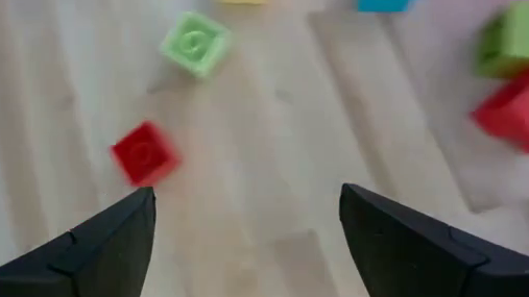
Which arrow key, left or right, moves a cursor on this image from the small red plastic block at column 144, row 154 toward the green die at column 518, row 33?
right

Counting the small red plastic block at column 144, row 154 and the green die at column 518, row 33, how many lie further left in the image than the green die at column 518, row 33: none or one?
one

